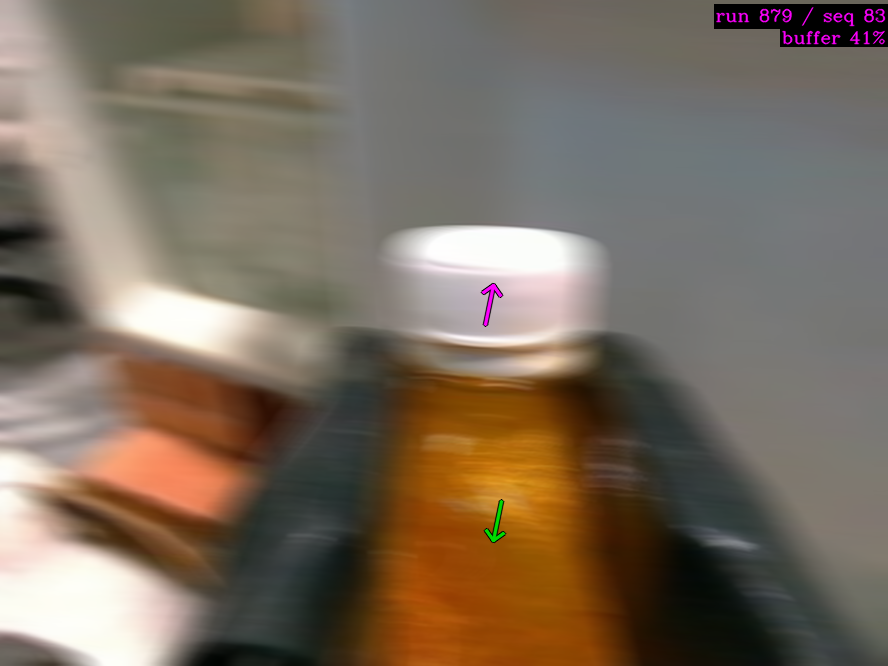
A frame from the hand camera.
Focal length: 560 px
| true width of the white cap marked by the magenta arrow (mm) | 26 |
